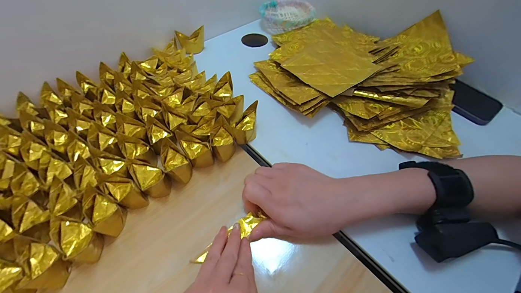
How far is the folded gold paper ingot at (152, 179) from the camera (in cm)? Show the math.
Edge pixels: (136, 160), (161, 197)
True span ≈ 5.8 cm
Span in the image = √((161 − 136)² + (197 − 160)²) = 45 px
Focal length ≈ 220 px
Distance = focal length × true span / span in the image = 220 × 5.8 / 45 = 28.4 cm
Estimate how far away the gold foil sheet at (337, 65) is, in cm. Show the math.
Edge pixels: (281, 64), (380, 67)
True span ≈ 18.0 cm
Span in the image = √((380 − 281)² + (67 − 64)²) = 99 px
Distance = focal length × true span / span in the image = 220 × 18.0 / 99 = 40.0 cm
